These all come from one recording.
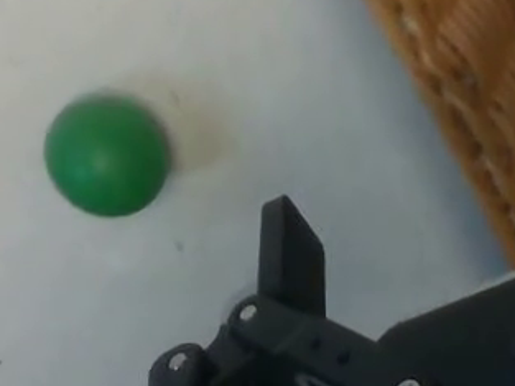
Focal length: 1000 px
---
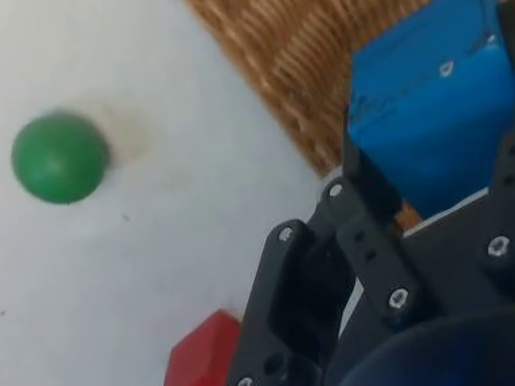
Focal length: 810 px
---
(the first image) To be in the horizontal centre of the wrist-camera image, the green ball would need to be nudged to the right.
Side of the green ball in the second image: left.
